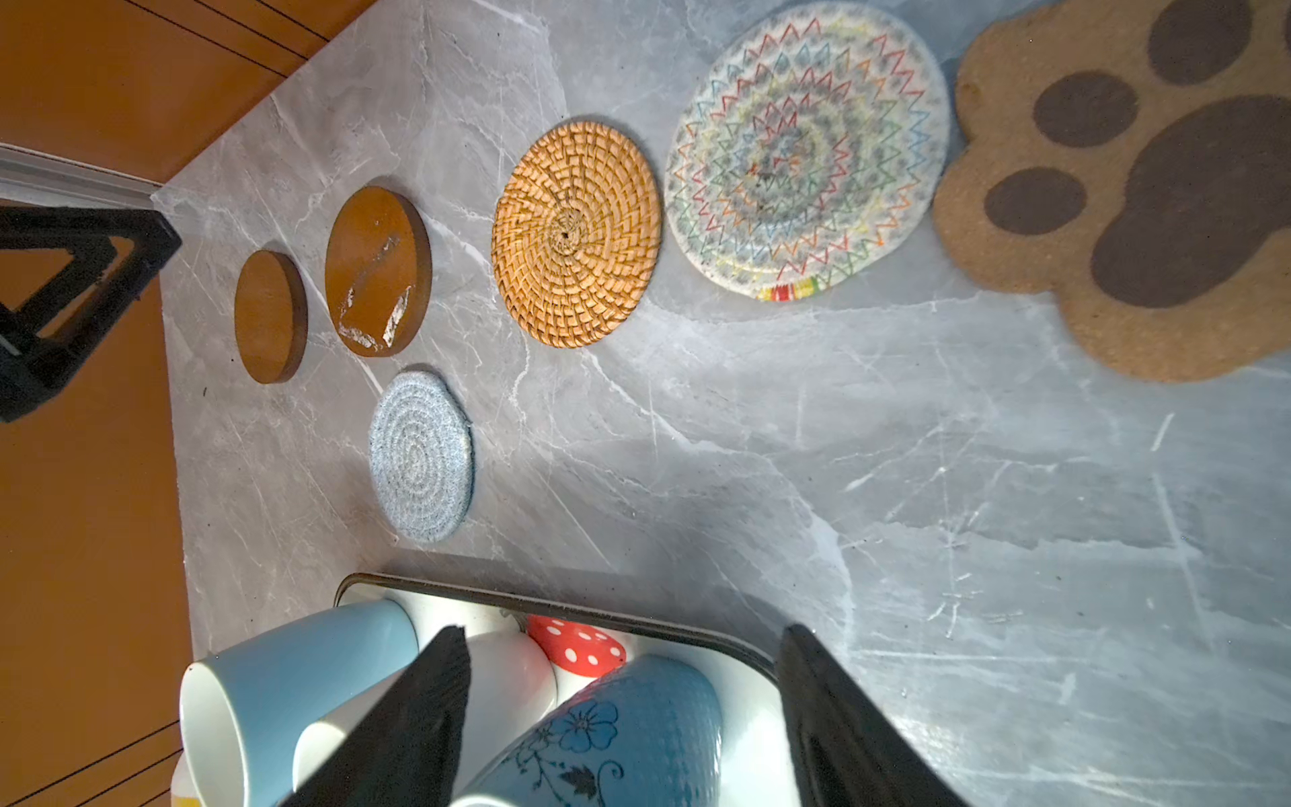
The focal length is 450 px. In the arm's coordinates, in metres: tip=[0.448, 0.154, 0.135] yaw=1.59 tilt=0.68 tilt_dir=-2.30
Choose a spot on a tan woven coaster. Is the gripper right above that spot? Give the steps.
Tan woven coaster: at (575, 225)
Spot straight below the gripper: (766, 507)
Gap right in the picture: about -0.096 m
Gap up in the picture: about 0.128 m
Picture right, in the arm's axes = (cos(yaw), sin(yaw)) = (cos(1.59), sin(1.59)) = (-0.019, 1.000)
Picture up, in the arm's axes = (-sin(yaw), cos(yaw)) = (-1.000, -0.019)
Move = gap right * picture right + gap up * picture up = -0.096 * (-0.019, 1.000) + 0.128 * (-1.000, -0.019) = (-0.126, -0.098) m
Goal = tip + move = (0.448, 0.154) + (-0.126, -0.098) = (0.322, 0.056) m
Length of the move = sqrt((-0.126)^2 + (-0.098)^2) = 0.160 m
Lined up (within 0.02 m)? 0.160 >= 0.02, so no
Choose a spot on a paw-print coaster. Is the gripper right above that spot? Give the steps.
Paw-print coaster: at (1113, 194)
Spot straight below the gripper: (766, 507)
Gap right in the picture: about 0.105 m
Gap up in the picture: about 0.105 m
Picture right, in the arm's axes = (cos(yaw), sin(yaw)) = (cos(1.59), sin(1.59)) = (-0.019, 1.000)
Picture up, in the arm's axes = (-sin(yaw), cos(yaw)) = (-1.000, -0.019)
Move = gap right * picture right + gap up * picture up = 0.105 * (-0.019, 1.000) + 0.105 * (-1.000, -0.019) = (-0.107, 0.103) m
Goal = tip + move = (0.448, 0.154) + (-0.107, 0.103) = (0.341, 0.257) m
Length of the move = sqrt((-0.107)^2 + 0.103^2) = 0.149 m
Lined up (within 0.02 m)? 0.149 >= 0.02, so no
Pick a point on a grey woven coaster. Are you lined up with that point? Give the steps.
Grey woven coaster: at (419, 438)
Spot straight below the gripper: (766, 507)
Gap right in the picture: about -0.230 m
Gap up in the picture: about 0.015 m
Picture right, in the arm's axes = (cos(yaw), sin(yaw)) = (cos(1.59), sin(1.59)) = (-0.019, 1.000)
Picture up, in the arm's axes = (-sin(yaw), cos(yaw)) = (-1.000, -0.019)
Move = gap right * picture right + gap up * picture up = -0.230 * (-0.019, 1.000) + 0.015 * (-1.000, -0.019) = (-0.011, -0.230) m
Goal = tip + move = (0.448, 0.154) + (-0.011, -0.230) = (0.437, -0.076) m
Length of the move = sqrt((-0.011)^2 + (-0.230)^2) = 0.230 m
Lined up (within 0.02 m)? 0.230 >= 0.02, so no
